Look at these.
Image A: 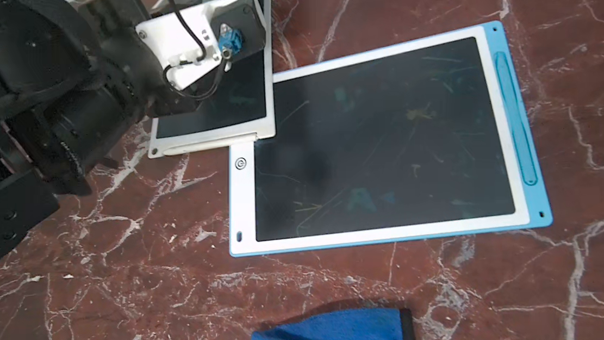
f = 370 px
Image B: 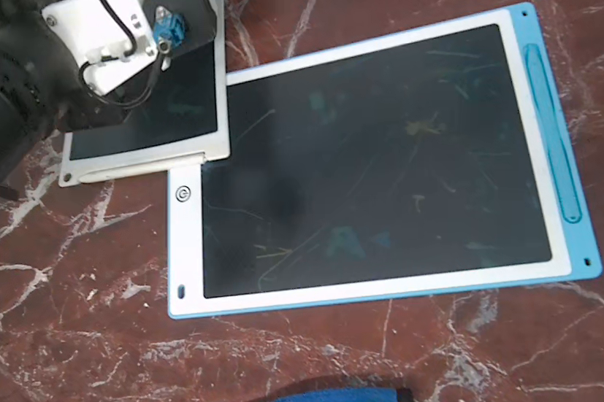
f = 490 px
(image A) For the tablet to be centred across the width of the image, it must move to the left.
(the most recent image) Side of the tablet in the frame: right.
